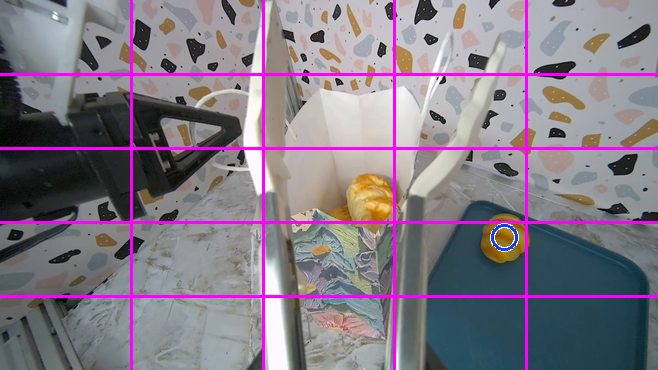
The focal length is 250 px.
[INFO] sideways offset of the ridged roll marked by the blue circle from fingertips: 26.5 centimeters right
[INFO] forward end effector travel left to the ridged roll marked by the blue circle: 27.7 centimeters
